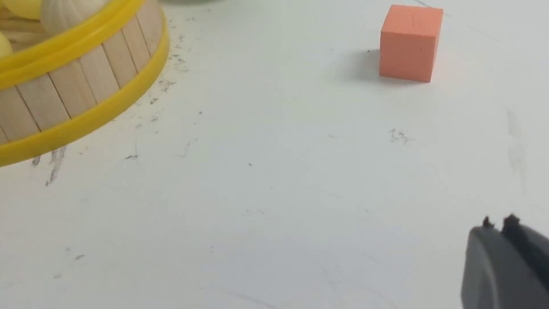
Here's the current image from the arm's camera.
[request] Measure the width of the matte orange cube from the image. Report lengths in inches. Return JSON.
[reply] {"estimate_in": 1.4}
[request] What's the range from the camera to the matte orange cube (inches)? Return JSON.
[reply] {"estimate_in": 12.9}
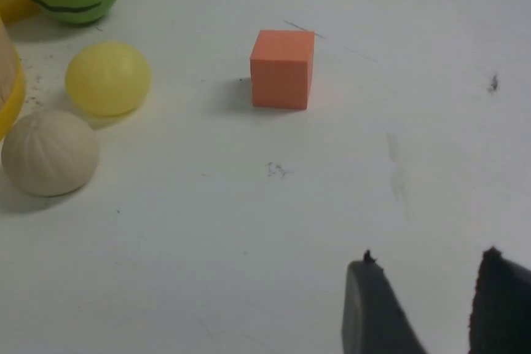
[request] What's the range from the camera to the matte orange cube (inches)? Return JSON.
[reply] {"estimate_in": 12.9}
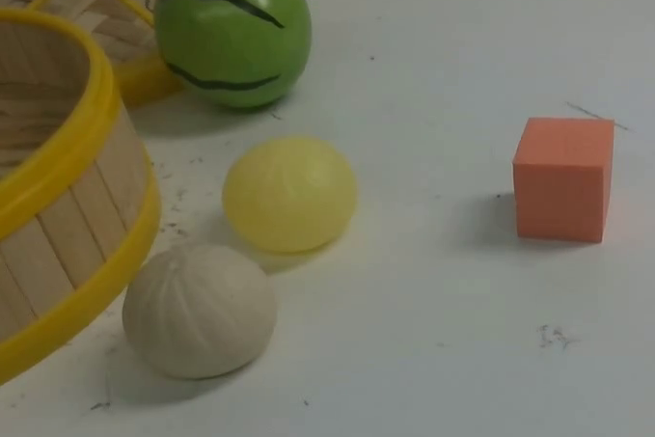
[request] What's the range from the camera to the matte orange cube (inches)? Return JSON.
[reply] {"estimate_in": 12.9}
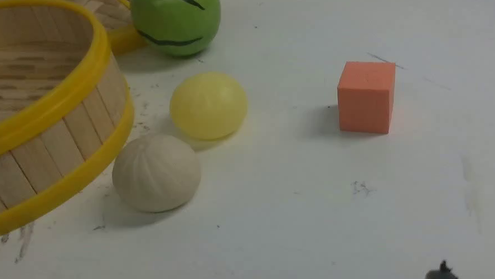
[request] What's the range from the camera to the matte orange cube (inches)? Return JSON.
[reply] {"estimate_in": 12.9}
